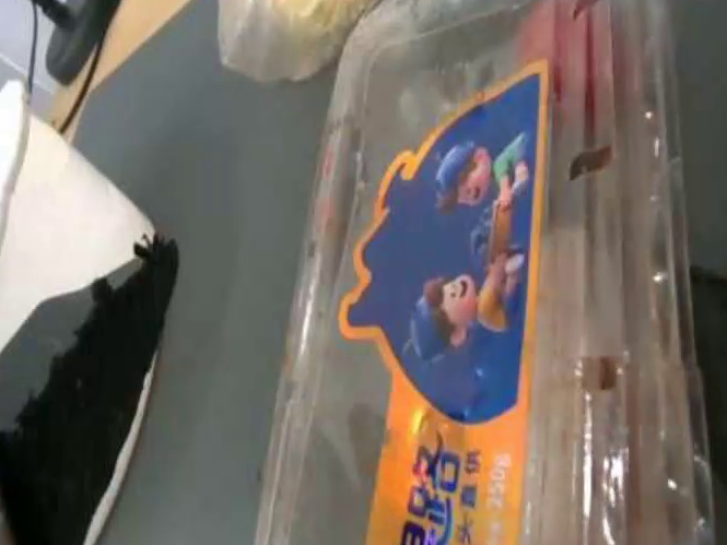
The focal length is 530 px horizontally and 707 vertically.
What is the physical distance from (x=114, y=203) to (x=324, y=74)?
0.411 feet

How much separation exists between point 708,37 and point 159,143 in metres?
0.332

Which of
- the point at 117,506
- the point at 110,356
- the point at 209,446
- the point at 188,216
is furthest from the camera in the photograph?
the point at 188,216

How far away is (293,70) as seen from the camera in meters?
0.257

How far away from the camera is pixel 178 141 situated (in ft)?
1.142

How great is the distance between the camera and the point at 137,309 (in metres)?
0.100

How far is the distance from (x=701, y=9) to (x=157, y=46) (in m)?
0.409

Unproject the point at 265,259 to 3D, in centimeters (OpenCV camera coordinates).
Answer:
(-4.5, -0.5, 24.1)

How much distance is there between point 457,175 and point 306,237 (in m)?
0.096

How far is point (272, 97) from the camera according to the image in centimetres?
28.0

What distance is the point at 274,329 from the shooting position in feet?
0.730

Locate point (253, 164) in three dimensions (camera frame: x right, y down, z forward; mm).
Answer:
(-57, -42, 274)

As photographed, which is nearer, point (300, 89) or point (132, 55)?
point (300, 89)

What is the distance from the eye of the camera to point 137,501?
0.254 metres

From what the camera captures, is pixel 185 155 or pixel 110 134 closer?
pixel 185 155

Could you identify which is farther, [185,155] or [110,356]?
[185,155]

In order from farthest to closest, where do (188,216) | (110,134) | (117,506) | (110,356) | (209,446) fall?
(110,134), (188,216), (117,506), (209,446), (110,356)

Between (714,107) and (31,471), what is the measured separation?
0.153 meters

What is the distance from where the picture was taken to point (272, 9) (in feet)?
0.765

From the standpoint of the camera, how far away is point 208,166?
12.16 inches

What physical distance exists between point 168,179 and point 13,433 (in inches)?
11.36

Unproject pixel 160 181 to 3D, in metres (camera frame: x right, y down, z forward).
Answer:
(-0.135, -0.045, 0.349)

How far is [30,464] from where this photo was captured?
0.070m
